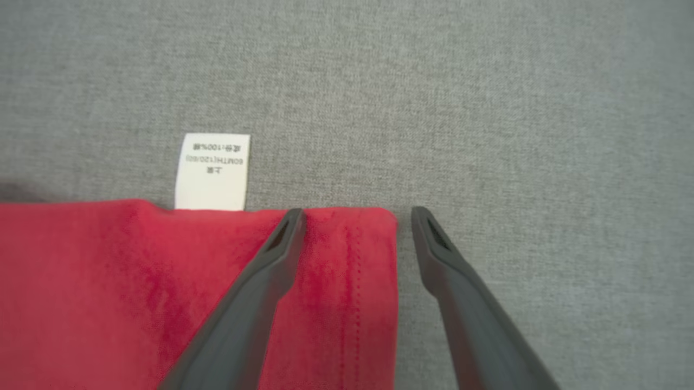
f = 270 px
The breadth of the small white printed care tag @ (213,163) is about 2.8 cm.
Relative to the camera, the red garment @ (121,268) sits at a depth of 9.3 cm.
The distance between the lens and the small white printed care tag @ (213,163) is 10.7 cm.
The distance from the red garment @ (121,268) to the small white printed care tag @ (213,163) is 4.9 cm.
